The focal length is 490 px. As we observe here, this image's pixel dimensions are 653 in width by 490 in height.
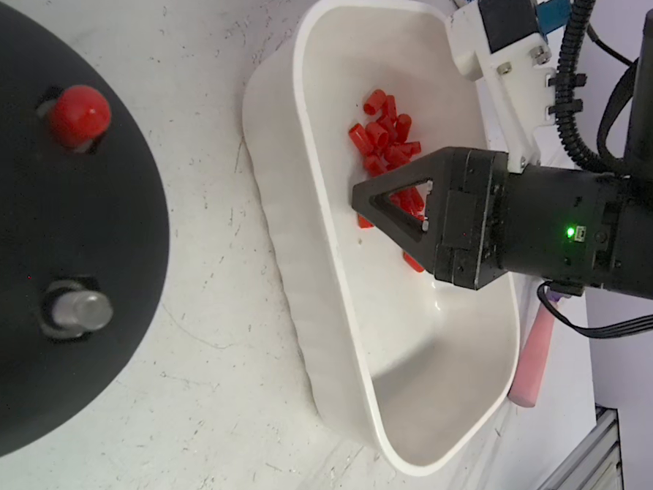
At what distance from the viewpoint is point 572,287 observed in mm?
246

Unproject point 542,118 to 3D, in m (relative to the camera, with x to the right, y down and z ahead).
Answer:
(0.118, -0.063, 0.260)

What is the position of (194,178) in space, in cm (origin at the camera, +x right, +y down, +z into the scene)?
(-6.6, -3.1, 26.5)

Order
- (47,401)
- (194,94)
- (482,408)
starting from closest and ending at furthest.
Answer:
1. (47,401)
2. (194,94)
3. (482,408)

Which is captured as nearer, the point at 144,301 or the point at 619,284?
the point at 144,301

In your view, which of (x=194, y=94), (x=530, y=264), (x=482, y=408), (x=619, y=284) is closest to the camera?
(x=619, y=284)

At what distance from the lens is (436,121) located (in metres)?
0.355

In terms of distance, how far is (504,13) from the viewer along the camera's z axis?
256 mm

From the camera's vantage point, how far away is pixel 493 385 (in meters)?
0.334

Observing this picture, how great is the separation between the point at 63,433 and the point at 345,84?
0.245m

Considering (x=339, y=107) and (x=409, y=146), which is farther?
(x=409, y=146)

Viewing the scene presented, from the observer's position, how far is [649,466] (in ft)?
2.071

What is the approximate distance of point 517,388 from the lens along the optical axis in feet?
1.477

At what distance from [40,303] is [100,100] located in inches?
1.68

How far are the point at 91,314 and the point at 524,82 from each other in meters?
0.234

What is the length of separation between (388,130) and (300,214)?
0.437 ft

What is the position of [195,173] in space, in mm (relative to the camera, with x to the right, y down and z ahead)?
(-65, -33, 265)

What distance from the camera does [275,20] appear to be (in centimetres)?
30.7

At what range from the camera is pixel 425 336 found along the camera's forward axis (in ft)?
1.232

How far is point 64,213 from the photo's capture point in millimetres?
116

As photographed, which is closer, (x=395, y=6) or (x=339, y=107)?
(x=395, y=6)

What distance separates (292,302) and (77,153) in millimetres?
177

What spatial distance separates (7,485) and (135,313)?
0.119 meters
